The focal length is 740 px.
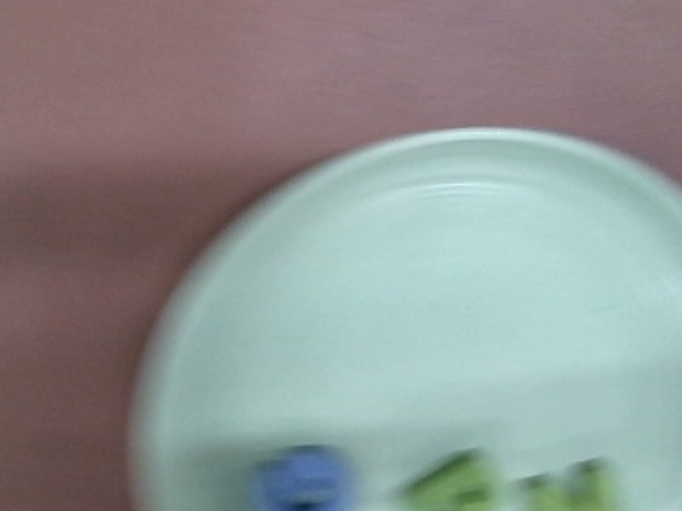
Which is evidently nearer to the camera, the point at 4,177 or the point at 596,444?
the point at 4,177

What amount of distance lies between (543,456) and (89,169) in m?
0.17

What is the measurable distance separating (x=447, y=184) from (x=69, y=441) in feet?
0.48

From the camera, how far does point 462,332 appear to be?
0.784ft

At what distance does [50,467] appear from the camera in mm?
241

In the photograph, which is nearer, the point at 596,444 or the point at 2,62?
the point at 2,62

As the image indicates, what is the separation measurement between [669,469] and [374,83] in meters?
0.16

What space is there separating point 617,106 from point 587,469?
0.12m

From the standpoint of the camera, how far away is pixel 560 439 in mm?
247

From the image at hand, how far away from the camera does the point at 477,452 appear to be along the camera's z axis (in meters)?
0.25

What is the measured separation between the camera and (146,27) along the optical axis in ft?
0.72

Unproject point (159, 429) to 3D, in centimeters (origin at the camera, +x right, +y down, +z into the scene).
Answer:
(-5.5, 5.3, 22.1)

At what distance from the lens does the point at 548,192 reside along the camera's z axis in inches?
8.95

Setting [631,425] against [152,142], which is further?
[631,425]

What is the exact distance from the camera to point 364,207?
22.7 cm

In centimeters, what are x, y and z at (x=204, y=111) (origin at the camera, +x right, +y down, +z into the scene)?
(-4.1, -4.2, 22.6)

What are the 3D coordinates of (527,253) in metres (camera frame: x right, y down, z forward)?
(0.059, 0.000, 0.235)

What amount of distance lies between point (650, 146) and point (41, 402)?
21.1 cm

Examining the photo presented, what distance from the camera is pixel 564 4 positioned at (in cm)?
22.7

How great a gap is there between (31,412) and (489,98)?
0.579ft

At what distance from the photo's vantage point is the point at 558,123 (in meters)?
0.23
